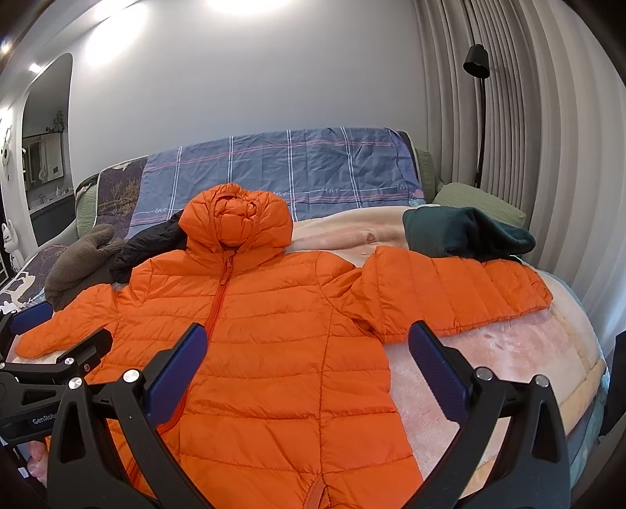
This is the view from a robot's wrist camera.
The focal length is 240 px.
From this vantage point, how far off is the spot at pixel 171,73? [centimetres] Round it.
102 centimetres
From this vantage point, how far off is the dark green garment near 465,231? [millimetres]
354 millimetres
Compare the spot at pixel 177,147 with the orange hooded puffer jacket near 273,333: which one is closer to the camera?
the orange hooded puffer jacket near 273,333
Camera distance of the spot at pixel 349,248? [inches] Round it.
27 inches
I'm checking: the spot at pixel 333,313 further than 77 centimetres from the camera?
no
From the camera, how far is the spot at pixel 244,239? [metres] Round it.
0.44 metres
